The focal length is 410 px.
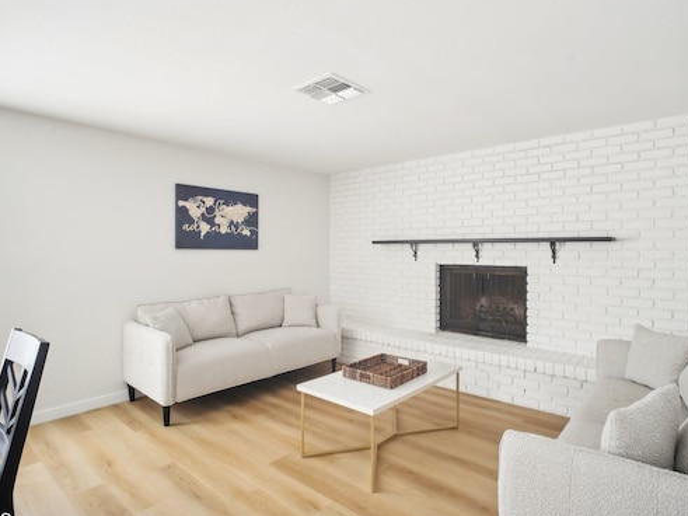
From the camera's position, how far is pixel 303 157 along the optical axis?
14.5ft

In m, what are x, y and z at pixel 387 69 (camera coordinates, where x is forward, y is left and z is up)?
(2.27, -0.25, 1.07)

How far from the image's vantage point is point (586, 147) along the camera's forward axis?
11.1 feet

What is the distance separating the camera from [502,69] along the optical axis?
2.24 meters

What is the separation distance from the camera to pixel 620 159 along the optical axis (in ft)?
10.6

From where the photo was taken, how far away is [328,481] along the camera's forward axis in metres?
2.38

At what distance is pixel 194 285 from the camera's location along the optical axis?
4.12 m

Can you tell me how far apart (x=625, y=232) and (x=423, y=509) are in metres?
2.63

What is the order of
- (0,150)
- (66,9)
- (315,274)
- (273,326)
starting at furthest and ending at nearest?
(315,274) → (273,326) → (0,150) → (66,9)

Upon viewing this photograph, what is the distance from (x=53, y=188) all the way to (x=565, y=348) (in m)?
4.40

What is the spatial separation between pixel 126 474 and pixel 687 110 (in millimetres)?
4450

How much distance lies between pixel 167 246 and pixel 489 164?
3.21 m

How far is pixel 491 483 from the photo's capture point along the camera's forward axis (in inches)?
91.2

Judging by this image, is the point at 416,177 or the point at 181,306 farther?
the point at 416,177

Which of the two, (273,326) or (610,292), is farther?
(273,326)

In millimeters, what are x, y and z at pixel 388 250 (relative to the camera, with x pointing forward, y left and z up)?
(4799, -536, 97)

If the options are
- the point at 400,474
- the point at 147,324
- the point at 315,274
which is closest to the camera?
the point at 400,474

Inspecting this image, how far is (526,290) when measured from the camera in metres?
3.83

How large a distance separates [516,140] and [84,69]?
11.1ft

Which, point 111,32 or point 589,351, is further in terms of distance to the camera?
point 589,351

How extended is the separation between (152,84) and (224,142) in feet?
4.32

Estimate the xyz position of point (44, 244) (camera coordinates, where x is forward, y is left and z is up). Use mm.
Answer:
(3209, 2292, 107)

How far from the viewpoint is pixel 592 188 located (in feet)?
11.0
